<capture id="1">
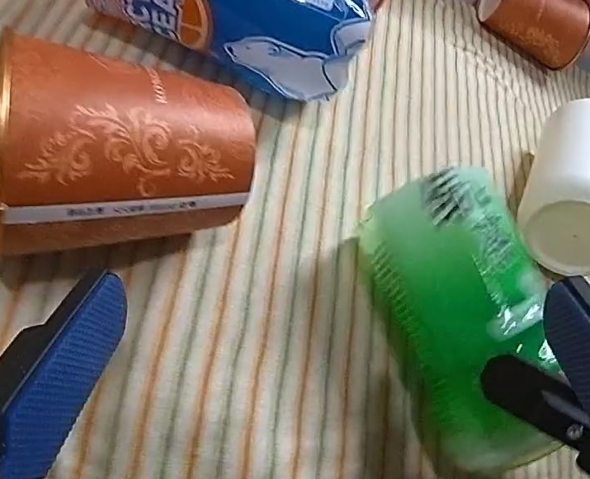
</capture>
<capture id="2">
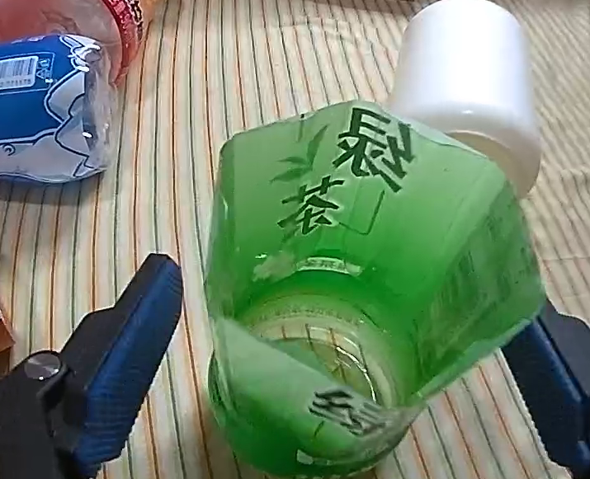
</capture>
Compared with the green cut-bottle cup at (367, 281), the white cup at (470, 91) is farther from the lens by 4.4 cm.
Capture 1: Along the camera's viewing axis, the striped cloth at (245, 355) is 18.7 cm out.
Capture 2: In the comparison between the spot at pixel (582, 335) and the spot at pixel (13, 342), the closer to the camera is the spot at pixel (582, 335).
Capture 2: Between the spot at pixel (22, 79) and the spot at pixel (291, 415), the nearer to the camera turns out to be the spot at pixel (291, 415).
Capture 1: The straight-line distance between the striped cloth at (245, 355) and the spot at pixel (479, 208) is 10.4 cm.
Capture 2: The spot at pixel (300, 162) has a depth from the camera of 10.8 cm.
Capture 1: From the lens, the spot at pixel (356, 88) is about 27.2 cm away.
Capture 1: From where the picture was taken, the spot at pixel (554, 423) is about 13.7 cm away.
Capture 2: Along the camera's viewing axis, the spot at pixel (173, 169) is 23.7 cm out.
